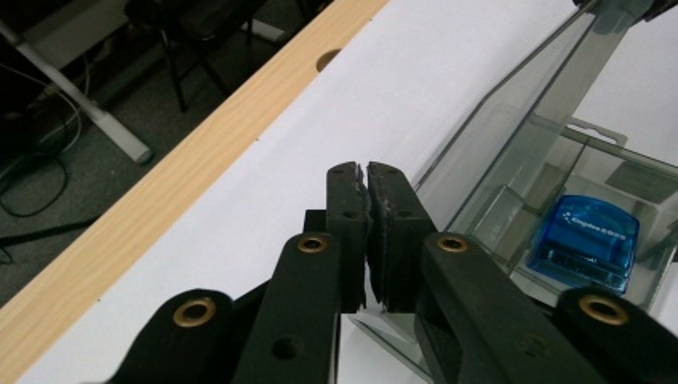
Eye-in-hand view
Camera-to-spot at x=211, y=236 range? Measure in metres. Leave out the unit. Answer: 0.304
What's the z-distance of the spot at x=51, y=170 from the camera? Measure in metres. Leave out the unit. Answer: 1.337
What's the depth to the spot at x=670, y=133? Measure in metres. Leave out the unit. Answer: 0.273
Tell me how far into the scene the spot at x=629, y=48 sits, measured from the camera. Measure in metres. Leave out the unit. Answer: 0.324
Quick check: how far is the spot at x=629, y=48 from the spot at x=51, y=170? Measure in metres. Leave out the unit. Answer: 1.719
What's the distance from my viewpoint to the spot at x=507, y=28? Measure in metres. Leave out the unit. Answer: 0.367
